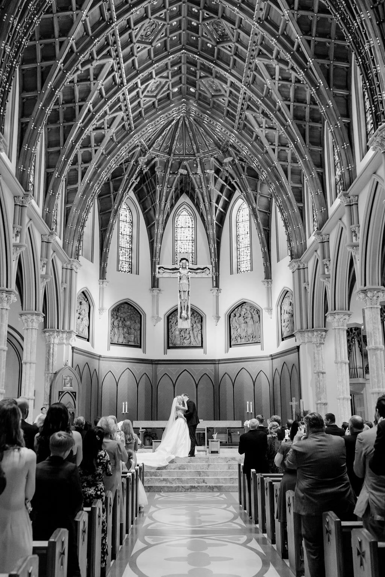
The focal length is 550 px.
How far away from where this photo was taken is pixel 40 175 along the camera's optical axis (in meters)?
18.5

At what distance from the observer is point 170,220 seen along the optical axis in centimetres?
2900

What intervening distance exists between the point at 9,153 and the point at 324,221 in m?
10.2

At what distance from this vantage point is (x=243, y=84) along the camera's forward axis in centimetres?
1959

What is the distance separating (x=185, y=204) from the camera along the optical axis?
29.1 metres

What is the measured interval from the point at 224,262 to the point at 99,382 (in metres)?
8.76

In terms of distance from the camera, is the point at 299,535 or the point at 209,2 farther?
the point at 209,2

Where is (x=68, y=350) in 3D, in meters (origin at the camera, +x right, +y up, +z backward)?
(-4.79, -2.38, -21.05)

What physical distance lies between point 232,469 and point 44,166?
39.2 ft

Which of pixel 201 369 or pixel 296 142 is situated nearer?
pixel 296 142

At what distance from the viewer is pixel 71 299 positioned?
70.2 ft

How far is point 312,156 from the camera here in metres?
19.3

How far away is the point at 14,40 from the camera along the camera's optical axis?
12.7 m

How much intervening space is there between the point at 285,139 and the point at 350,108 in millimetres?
5349

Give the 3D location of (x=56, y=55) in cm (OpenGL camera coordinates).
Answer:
(-391, 673, -1575)

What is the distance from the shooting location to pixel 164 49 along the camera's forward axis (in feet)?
66.7

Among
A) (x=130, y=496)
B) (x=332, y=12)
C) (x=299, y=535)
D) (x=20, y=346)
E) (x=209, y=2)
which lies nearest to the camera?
(x=299, y=535)

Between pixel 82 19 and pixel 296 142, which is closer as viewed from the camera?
pixel 82 19

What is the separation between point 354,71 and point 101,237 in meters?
14.7

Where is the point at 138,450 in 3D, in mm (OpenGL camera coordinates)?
(-1984, -5924, -19938)

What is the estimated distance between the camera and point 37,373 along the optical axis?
19922 millimetres

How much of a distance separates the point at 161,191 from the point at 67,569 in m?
23.9

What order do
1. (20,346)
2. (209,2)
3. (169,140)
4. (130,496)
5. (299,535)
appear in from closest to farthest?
(299,535) → (130,496) → (209,2) → (20,346) → (169,140)
